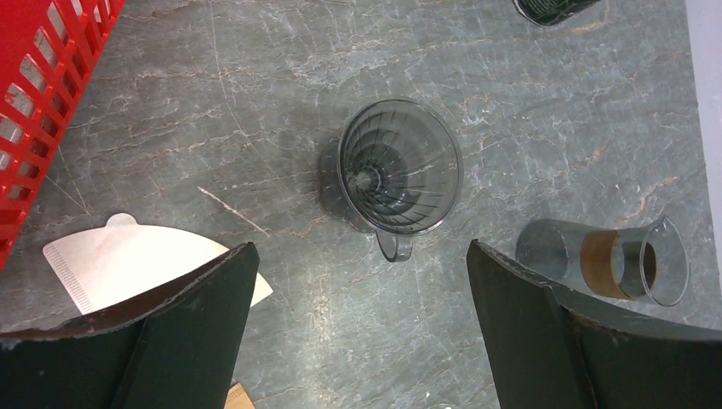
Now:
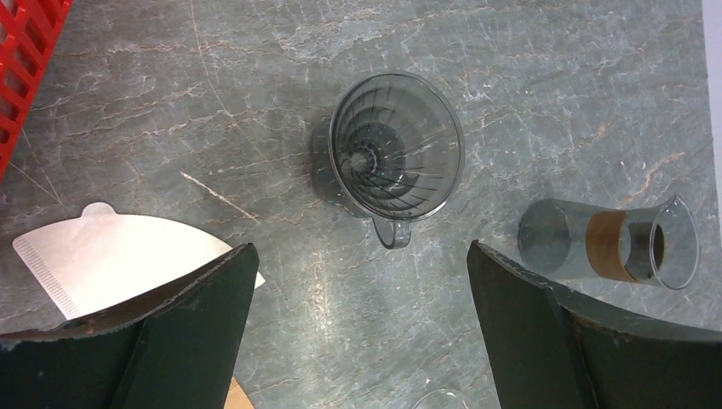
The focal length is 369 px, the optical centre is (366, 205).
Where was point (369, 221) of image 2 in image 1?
[372, 236]
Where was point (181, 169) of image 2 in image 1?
[199, 184]
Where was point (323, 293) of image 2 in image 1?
[327, 305]
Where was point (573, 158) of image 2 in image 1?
[569, 180]
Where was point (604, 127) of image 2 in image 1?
[599, 151]
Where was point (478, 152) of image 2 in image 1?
[477, 173]
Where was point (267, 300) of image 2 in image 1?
[274, 310]
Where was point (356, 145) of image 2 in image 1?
[361, 164]
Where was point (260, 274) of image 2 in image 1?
[267, 283]
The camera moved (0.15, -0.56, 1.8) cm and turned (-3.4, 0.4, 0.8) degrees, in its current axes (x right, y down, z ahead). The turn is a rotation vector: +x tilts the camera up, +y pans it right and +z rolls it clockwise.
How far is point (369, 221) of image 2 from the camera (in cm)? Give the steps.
In image 1: (372, 236)
Lens distortion: small
Without the rotation = (372, 236) rotated by (3.4, -0.4, -0.8) degrees = (370, 214)
Disparity in y = 214 − 221 = -7 px, too small to triangulate
Estimated depth ≈ 33.2 cm
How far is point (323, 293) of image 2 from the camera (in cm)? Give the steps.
In image 1: (327, 305)
Lens distortion: small
Without the rotation = (327, 305) rotated by (3.4, -0.4, -0.8) degrees = (326, 282)
Disparity in y = 282 − 293 = -11 px
Pixels from centre = 282 − 205 = 77 px
Depth = (focal length × move down − pixels from centre × move ahead) / disparity = (369 × (-0.56) − 77 × 1.8) / (-11) = (-206.64 − 138.6) / (-11) = -345.24 / (-11) = 31.4 cm
